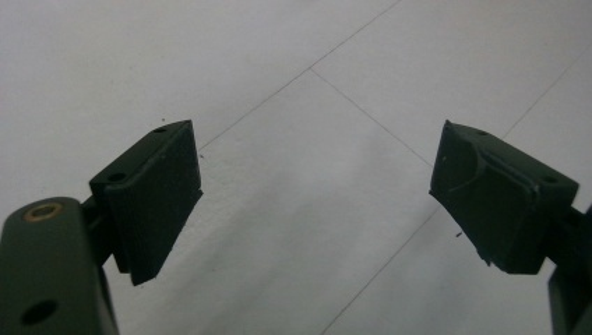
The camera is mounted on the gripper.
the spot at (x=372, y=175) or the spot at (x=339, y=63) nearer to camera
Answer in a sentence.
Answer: Of the spot at (x=372, y=175) and the spot at (x=339, y=63), the lower depth value goes to the spot at (x=372, y=175).
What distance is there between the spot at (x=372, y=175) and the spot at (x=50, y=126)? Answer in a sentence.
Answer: Measured point to point, the spot at (x=372, y=175) and the spot at (x=50, y=126) are 15.8 cm apart.
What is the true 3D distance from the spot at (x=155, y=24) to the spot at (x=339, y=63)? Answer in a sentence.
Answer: The 3D distance between the spot at (x=155, y=24) and the spot at (x=339, y=63) comes to 11.0 cm.
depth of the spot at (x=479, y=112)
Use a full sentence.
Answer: The distance from the camera to the spot at (x=479, y=112) comes out to 14.5 cm.
